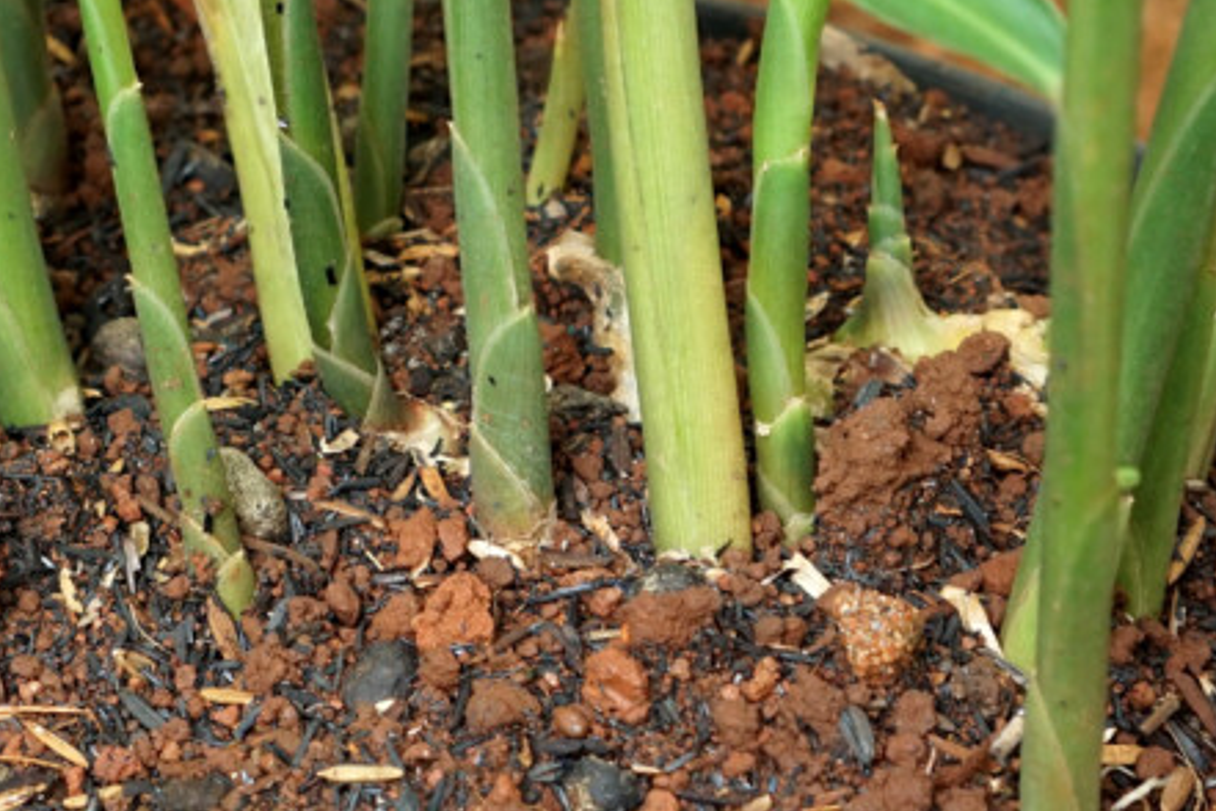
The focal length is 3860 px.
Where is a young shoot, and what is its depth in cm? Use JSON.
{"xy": [892, 274], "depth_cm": 59.5}
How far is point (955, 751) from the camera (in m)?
0.535
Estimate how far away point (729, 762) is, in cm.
53.7
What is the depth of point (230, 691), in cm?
55.8
